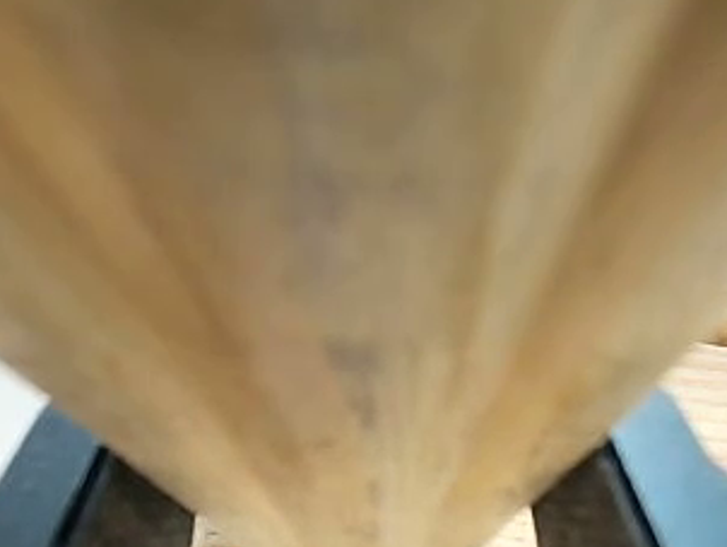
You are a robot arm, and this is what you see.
Q: Range to the point at <352, 46>? (Unit: centimetres) Tell me briefly.
A: Approximately 4.2 centimeters.
Q: what depth is the point at <412, 203> at
(Unit: centimetres) Tell me briefly.
A: Somewhere near 4.8 centimeters.
Q: What's the depth to the point at <169, 259>? (Unit: centimetres) Tell me briefly.
A: The depth is 5.3 centimeters.
Q: Depth estimate for the point at <574, 138>, please. (Unit: centimetres) Tell me briefly.
A: It's roughly 4.6 centimeters from the lens.
Q: Say how far the point at <574, 138> is from the point at <131, 336>. (Unit: centimetres) Tell me briefly.
A: Around 3.7 centimeters.
Q: What is the distance between the camera and the point at <504, 27>? (Unit: centimetres) Tell me briefly.
A: It's 4.2 centimeters away.
